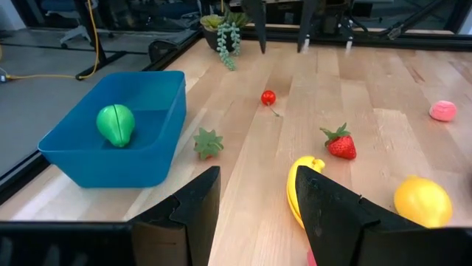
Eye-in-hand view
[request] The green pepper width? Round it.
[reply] Side to side, the width of the green pepper is about 0.05 m.
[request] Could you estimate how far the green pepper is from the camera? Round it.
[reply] The z-distance from the camera to the green pepper is 0.32 m.
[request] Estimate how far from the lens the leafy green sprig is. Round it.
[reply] From where the picture was taken, the leafy green sprig is about 0.56 m away.
